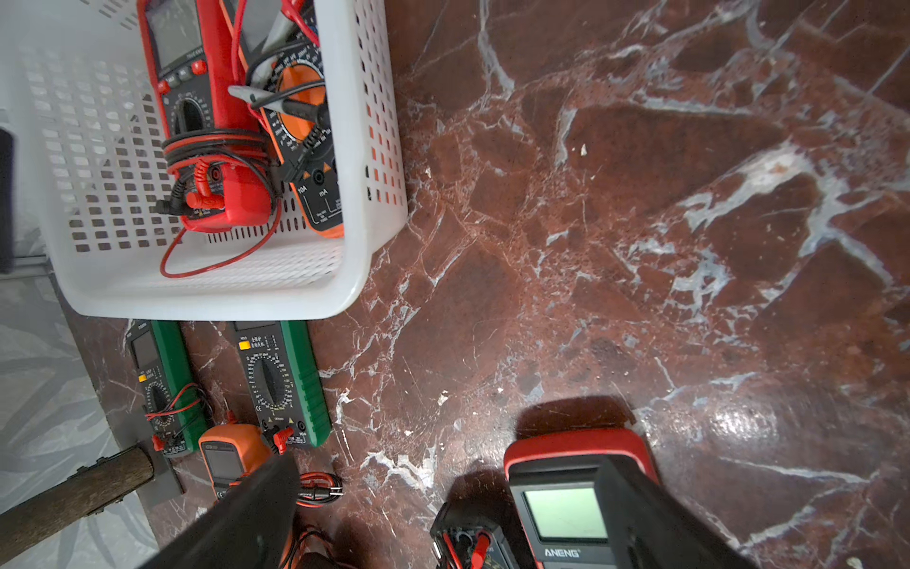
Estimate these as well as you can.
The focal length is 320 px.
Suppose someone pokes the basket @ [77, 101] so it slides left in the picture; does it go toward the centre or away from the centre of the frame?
Away from the centre.

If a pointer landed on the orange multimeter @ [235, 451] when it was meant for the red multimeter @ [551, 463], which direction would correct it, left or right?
Right.

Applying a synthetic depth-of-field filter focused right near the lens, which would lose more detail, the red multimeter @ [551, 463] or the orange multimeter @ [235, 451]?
The orange multimeter.

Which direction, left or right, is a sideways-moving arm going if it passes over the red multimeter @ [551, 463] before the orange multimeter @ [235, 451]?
Left.

